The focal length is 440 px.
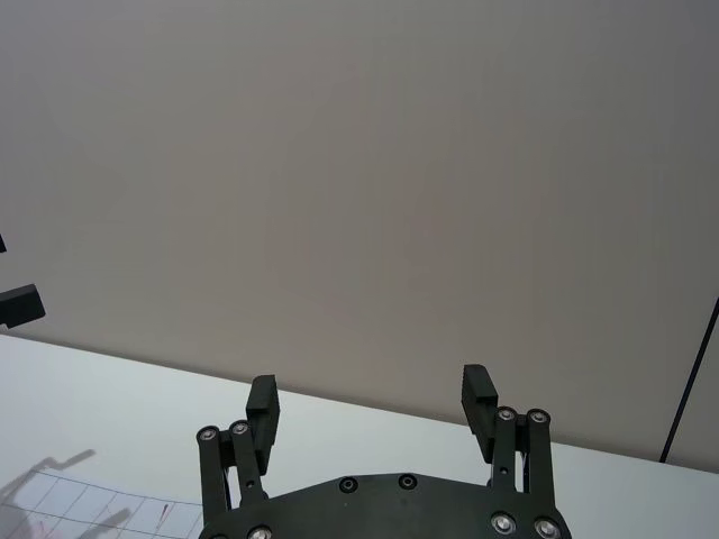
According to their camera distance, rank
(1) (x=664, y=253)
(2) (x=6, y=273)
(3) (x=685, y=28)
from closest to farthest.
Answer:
(3) (x=685, y=28) → (1) (x=664, y=253) → (2) (x=6, y=273)

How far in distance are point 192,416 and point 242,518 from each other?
0.358m

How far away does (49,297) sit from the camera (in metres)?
0.518

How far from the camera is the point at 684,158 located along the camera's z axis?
0.332 m

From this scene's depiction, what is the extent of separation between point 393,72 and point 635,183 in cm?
21.1

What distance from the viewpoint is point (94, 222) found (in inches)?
18.41

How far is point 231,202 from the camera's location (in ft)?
1.413

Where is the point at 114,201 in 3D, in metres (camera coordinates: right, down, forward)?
(-0.257, -0.071, 0.454)

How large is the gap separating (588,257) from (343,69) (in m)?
0.261

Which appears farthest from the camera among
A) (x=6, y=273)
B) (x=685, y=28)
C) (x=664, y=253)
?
(x=6, y=273)

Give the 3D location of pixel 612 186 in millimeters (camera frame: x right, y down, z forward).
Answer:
(203, -67, 354)

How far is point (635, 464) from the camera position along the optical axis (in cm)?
39.9

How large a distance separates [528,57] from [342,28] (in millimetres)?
141

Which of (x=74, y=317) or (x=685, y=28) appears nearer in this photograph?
(x=685, y=28)

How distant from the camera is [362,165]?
387mm

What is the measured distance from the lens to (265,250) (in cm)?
44.4

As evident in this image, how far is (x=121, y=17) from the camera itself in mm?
373

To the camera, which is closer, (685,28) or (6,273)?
(685,28)

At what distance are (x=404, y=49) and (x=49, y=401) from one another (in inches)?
17.84

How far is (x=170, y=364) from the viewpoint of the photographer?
520 millimetres

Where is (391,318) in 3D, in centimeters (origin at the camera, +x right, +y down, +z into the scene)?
(3.0, 4.9, 44.2)

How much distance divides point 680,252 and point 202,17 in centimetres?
44.0

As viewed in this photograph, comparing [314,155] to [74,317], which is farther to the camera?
[74,317]
